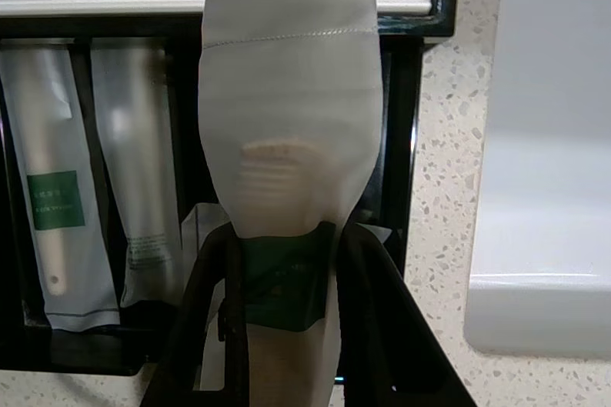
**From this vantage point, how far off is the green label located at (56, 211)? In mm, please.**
251 millimeters

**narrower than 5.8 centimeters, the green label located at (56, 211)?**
Yes

